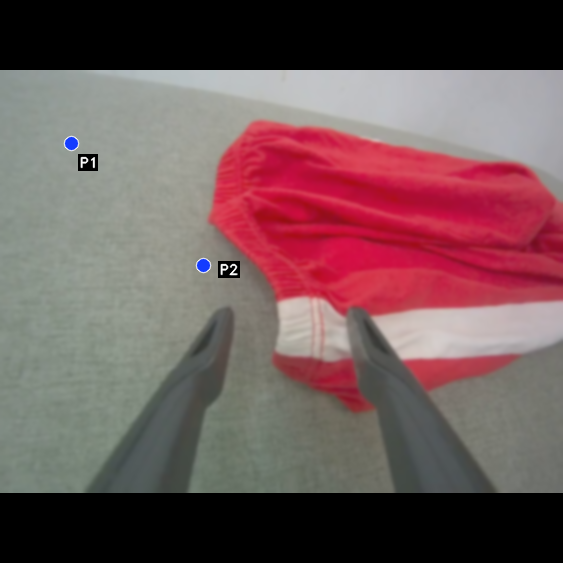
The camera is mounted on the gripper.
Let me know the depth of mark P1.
20.6 centimeters
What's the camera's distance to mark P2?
16.3 centimeters
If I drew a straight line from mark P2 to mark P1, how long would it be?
13.9 centimeters
